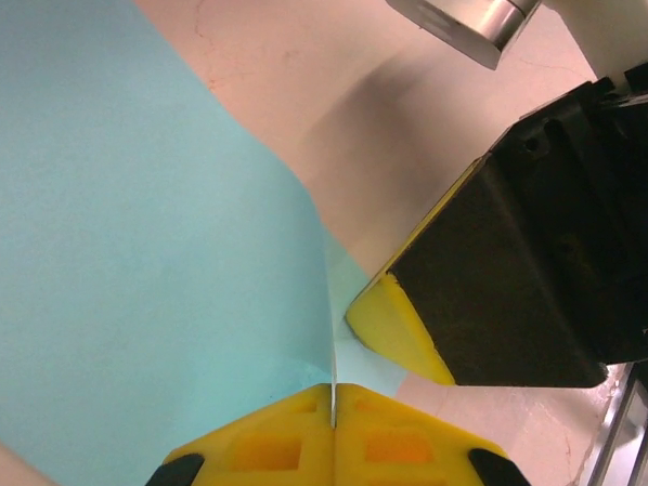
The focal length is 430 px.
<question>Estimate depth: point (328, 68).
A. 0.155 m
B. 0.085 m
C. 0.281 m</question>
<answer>A</answer>
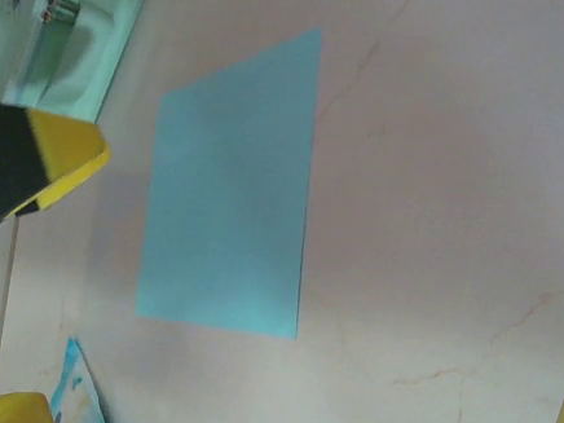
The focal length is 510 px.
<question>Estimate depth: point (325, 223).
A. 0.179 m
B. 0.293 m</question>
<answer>B</answer>
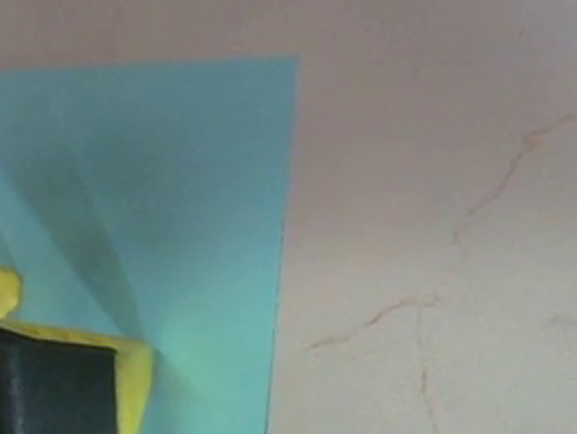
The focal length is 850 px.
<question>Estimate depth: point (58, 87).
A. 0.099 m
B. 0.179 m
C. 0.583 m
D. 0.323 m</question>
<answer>D</answer>
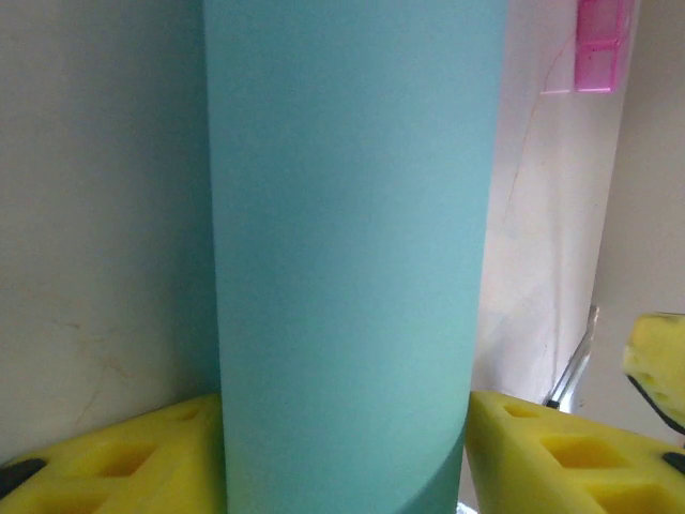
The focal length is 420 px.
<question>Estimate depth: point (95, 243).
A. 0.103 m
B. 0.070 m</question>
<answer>B</answer>
